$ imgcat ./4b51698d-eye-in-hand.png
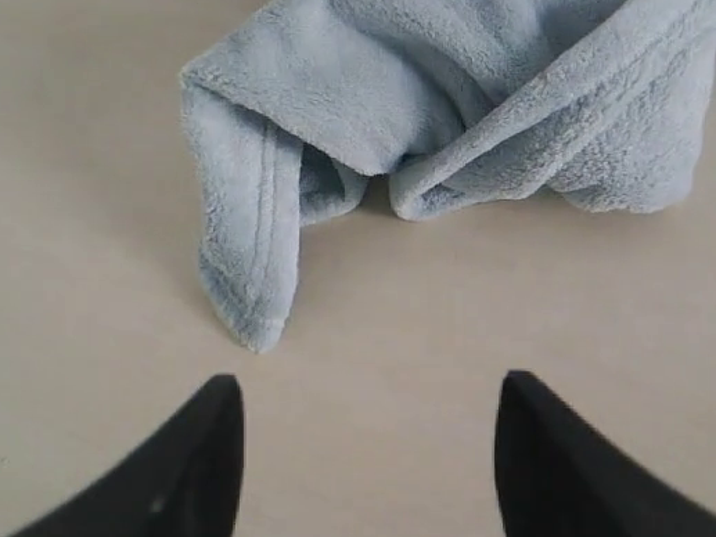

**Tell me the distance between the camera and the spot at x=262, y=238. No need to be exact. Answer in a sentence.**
The camera is 0.33 m from the spot at x=262, y=238.

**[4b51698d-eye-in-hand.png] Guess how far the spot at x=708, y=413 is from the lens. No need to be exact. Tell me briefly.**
Close to 0.29 m.

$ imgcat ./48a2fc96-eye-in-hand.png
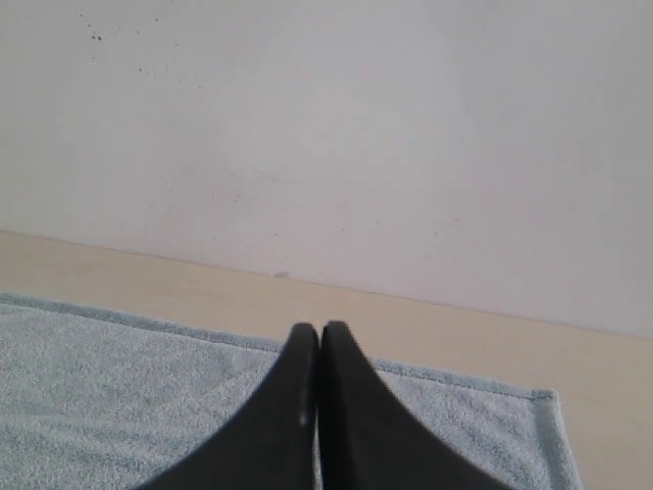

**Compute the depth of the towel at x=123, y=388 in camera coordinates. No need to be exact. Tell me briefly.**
Roughly 0.47 m from the viewpoint.

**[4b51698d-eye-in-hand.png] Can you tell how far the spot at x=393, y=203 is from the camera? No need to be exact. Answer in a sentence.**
It's 0.35 m away.

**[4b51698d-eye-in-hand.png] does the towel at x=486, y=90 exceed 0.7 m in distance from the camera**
no

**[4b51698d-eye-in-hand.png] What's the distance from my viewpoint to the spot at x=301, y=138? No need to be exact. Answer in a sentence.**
The depth is 0.32 m.

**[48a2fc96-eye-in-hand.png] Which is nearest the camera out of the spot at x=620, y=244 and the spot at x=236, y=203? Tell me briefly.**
The spot at x=620, y=244.

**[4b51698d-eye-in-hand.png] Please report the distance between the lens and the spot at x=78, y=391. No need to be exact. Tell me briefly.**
Around 0.35 m.

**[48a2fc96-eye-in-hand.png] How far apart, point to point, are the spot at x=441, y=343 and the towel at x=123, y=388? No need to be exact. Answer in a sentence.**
They're about 0.35 m apart.

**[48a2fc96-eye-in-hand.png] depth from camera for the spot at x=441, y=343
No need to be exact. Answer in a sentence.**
It's about 0.59 m away.

